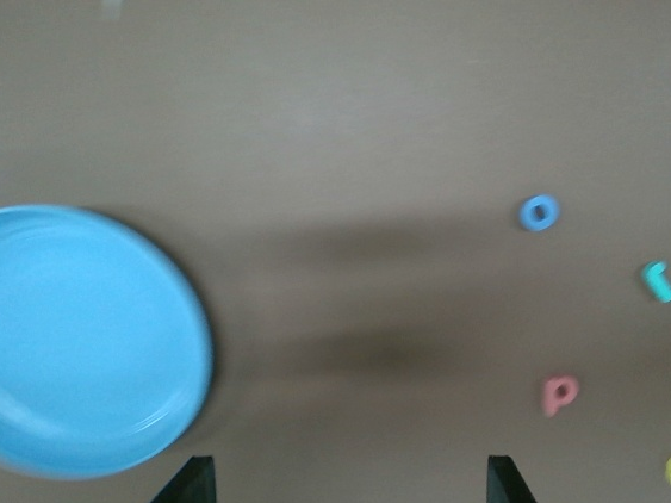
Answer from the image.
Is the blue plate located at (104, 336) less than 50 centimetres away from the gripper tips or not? Yep.
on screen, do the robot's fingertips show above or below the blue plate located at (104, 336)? Below.
